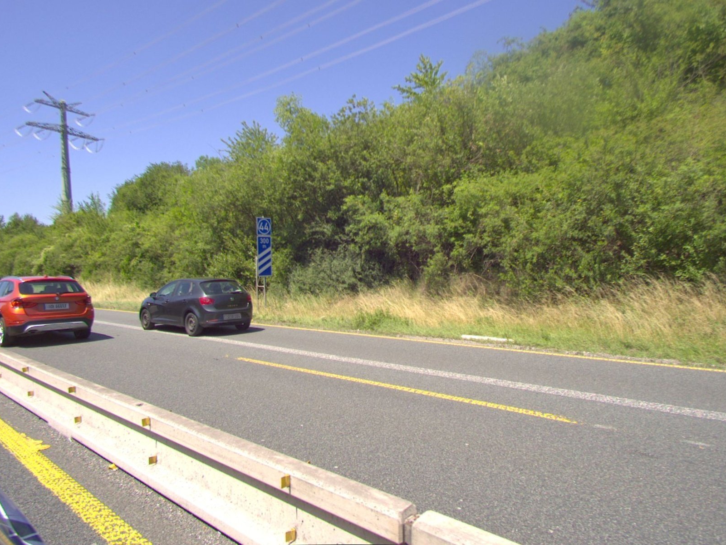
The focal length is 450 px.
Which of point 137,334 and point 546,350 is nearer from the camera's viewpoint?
point 546,350

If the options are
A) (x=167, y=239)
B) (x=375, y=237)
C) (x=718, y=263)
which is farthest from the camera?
(x=167, y=239)

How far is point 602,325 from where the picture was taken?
9.78 metres

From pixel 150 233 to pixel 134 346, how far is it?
21.3 metres

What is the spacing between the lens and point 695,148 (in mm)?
12009

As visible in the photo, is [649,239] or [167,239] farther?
[167,239]

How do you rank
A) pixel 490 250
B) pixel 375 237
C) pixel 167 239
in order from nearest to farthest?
pixel 490 250
pixel 375 237
pixel 167 239

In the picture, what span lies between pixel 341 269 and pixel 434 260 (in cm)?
357

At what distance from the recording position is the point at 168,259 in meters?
26.9

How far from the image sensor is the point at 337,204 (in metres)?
18.0

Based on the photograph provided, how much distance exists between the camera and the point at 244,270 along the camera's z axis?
20.7 meters

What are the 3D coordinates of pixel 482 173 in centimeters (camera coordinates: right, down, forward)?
(411, -331, 1570)

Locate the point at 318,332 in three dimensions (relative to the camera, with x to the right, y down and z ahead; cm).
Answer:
(-118, 153, 1192)

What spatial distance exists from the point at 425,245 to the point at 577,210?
475 centimetres

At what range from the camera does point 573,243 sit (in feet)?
40.2

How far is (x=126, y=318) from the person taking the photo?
370 inches

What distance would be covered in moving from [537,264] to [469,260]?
185 cm

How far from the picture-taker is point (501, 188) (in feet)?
45.1

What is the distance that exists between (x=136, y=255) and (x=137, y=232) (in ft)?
8.96

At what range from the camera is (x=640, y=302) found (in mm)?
10445

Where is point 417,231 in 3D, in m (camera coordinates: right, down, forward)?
(1.69, -1.23, 14.21)

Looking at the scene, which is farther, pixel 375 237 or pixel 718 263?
pixel 375 237

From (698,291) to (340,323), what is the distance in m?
8.51
